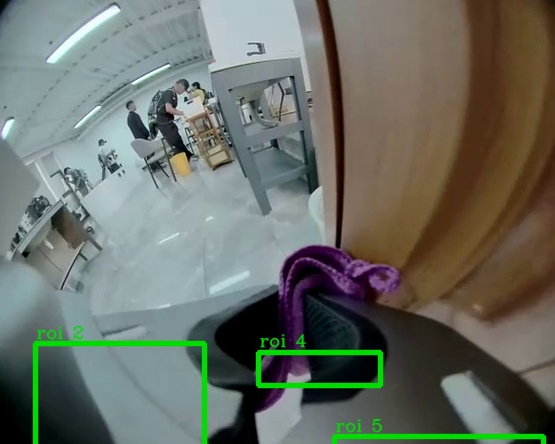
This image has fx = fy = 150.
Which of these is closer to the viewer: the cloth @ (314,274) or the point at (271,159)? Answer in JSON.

{"estimate": "cloth @ (314,274)"}

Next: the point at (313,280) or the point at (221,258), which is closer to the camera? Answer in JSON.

{"estimate": "point at (313,280)"}

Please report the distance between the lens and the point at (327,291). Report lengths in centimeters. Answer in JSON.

{"estimate_cm": 9.6}

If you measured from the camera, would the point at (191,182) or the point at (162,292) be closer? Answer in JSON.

{"estimate": "point at (162,292)"}

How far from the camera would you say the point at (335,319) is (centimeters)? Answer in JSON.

{"estimate_cm": 6.6}

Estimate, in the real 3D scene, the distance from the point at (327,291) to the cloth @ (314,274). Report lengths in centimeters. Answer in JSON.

{"estimate_cm": 1.5}

